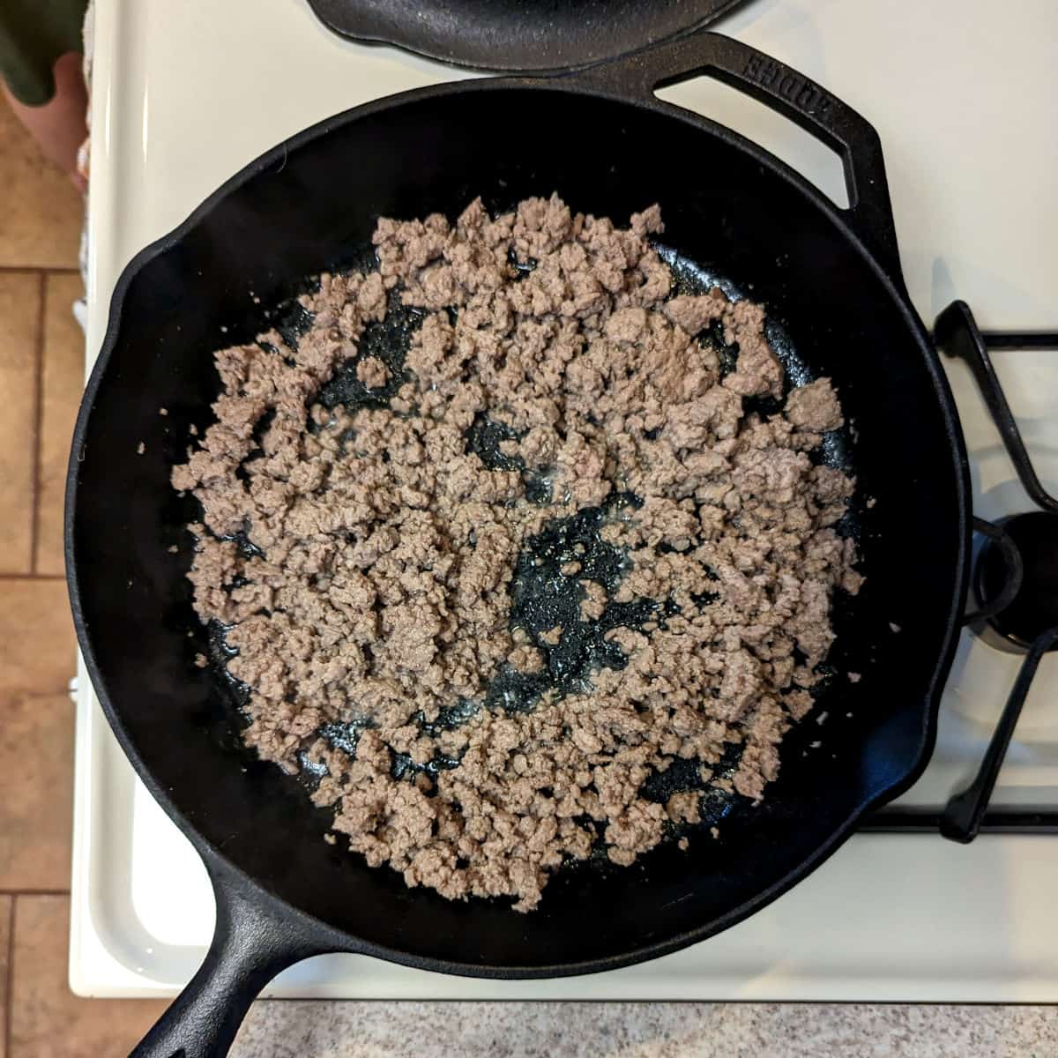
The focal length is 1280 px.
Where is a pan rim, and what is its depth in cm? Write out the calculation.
Pixel: (958, 556)
Edges: (242, 169), (806, 874)
Apparent size = sqrt((806 - 242)^2 + (874 - 169)^2) = 903 px
True size: about 30.6 cm
Depth = focal length * true size / apparent size = 1280 * 30.6 / 903 = 43.4 cm
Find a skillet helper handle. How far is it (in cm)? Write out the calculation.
Pixel: (778, 100)
Edges: (654, 46), (892, 211)
Apparent size = sqrt((892 - 654)^2 + (211 - 46)^2) = 290 px
True size: about 9.9 cm
Depth = focal length * true size / apparent size = 1280 * 9.9 / 290 = 43.7 cm
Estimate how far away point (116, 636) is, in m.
0.460
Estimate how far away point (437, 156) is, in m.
0.481
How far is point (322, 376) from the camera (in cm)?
49.6
